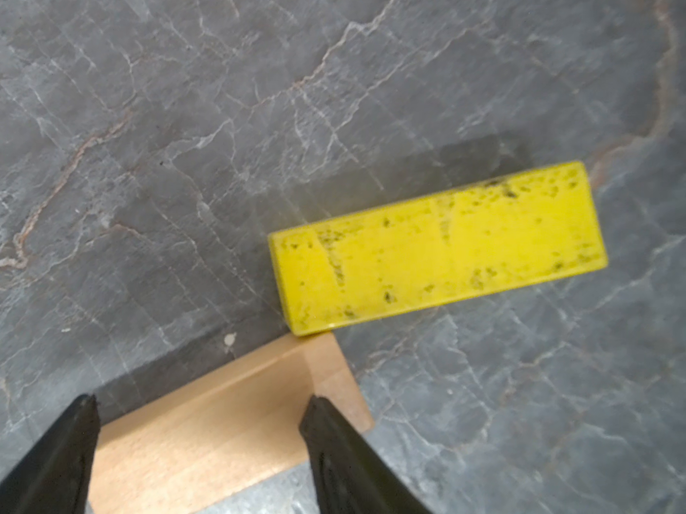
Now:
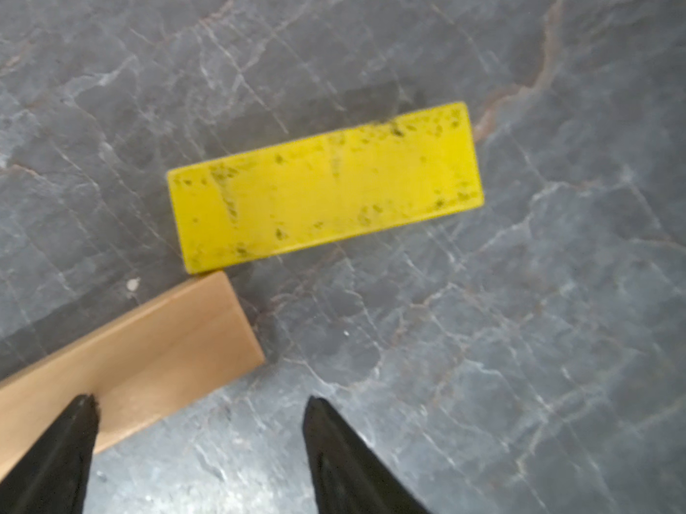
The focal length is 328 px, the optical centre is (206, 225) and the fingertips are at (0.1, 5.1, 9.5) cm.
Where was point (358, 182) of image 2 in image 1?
[469, 245]
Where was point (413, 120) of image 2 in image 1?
[527, 181]
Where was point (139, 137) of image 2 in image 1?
[235, 196]
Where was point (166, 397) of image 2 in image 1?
[273, 456]
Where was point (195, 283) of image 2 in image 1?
[301, 343]
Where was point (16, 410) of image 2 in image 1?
[128, 461]
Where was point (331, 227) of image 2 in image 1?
[442, 290]
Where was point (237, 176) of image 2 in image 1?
[343, 239]
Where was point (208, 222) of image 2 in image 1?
[315, 285]
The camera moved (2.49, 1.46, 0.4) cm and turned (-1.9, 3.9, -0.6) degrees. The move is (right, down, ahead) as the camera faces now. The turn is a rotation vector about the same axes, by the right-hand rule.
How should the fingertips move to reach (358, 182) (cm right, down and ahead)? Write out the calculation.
In image 1: (469, 245)
Lens distortion: small
Without the rotation = (469, 245) rotated by (1.9, -3.9, 0.6) degrees = (434, 236)
Parallax in x = 434 - 358 = 76 px
Pixels from centre = 434 - 206 = 228 px
Depth = (focal length * move right - pixels from centre * move ahead) / parallax = (328 * 2.49 - 228 * 0.4) / 76 = (816.72 - 91.2) / 76 = 725.52 / 76 = 9.5 cm
Right of the camera = (x - centre x) * depth / focal length = (358 - 206) * 9.5 / 328 = 4.4 cm
Down from the camera = (y - centre y) * depth / focal length = (182 - 225) * 9.5 / 328 = -1.2 cm
From the fingertips = (right, down, depth) - fingertips = (4.4, -1.2, 9.5) - (0.1, 5.1, 9.5) = (4.3, -6.3, 0.0) cm
Is that point where the fingertips would close? no
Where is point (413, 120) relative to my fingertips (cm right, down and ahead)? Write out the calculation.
In image 1: (527, 181)
Lens distortion: small
Without the rotation = (527, 181) rotated by (1.9, -3.9, 0.6) degrees = (488, 176)
Parallax in x = 488 - 413 = 75 px
Pixels from centre = 488 - 206 = 282 px
Depth = (focal length * move right - pixels from centre * move ahead) / parallax = (328 * 2.49 - 282 * 0.4) / 75 = (816.72 - 112.8) / 75 = 703.92 / 75 = 9.4 cm
Right of the camera ~ 6.0 cm
Down from the camera ~ -2.8 cm
From the fingertips = (right, down, depth) - fingertips = (6.0, -2.8, 9.4) - (0.1, 5.1, 9.5) = (5.9, -7.9, -0.1) cm
Is that point where the fingertips would close? no
